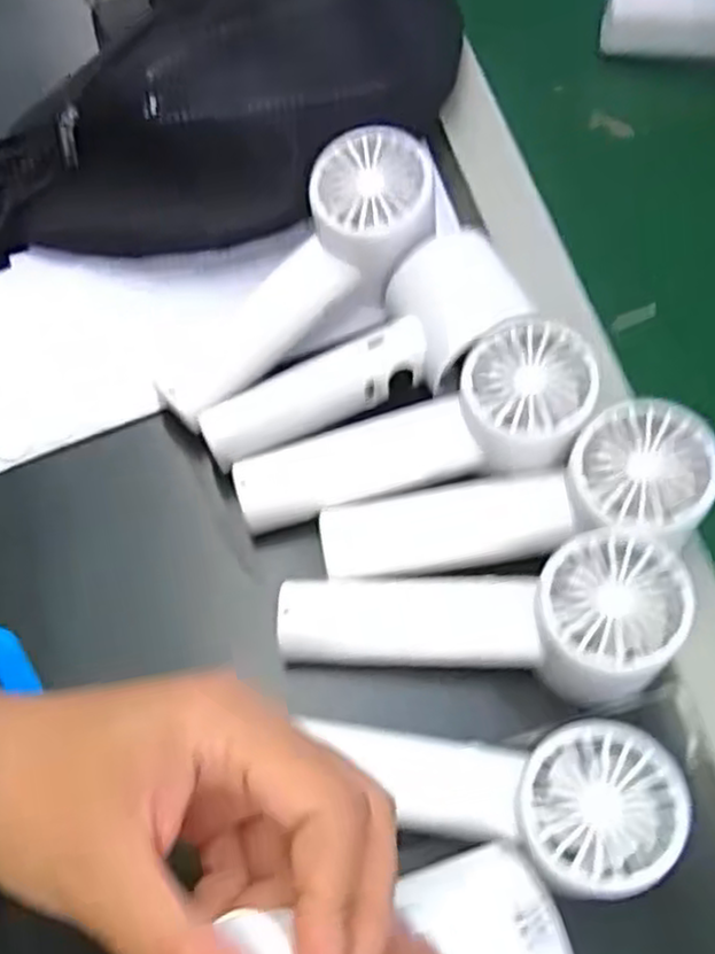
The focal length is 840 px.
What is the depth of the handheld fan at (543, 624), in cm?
34.2
